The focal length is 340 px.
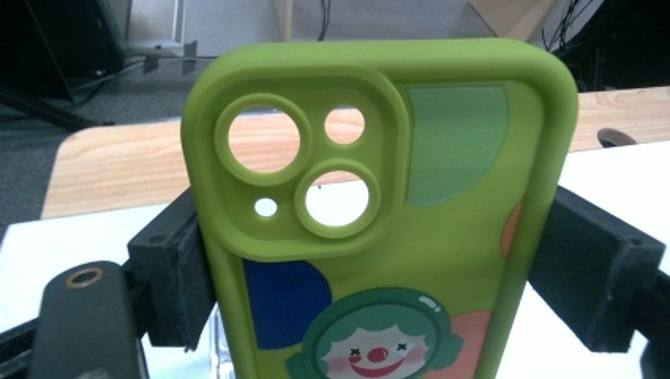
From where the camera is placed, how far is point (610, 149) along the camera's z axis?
34.2 centimetres

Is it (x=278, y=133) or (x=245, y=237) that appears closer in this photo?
(x=245, y=237)

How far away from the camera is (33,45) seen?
0.85m

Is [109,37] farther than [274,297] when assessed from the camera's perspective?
Yes

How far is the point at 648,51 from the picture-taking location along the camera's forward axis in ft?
3.77

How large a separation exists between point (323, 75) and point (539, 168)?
50mm

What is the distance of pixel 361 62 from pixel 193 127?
0.03 metres

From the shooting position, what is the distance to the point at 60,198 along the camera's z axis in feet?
0.80

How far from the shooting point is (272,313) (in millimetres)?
83

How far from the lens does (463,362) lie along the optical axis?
0.10 metres

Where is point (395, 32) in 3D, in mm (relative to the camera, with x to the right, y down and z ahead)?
(275, -715, 1551)

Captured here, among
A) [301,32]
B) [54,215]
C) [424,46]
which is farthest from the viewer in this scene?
[301,32]

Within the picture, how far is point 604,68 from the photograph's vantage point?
4.070 feet

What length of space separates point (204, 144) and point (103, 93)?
1351 mm

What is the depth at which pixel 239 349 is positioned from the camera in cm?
8.6

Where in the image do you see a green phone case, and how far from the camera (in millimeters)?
(380, 229), 72 millimeters

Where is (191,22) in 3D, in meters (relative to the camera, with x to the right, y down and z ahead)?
(-0.598, -0.698, 1.422)

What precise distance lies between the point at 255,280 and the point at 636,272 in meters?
0.08
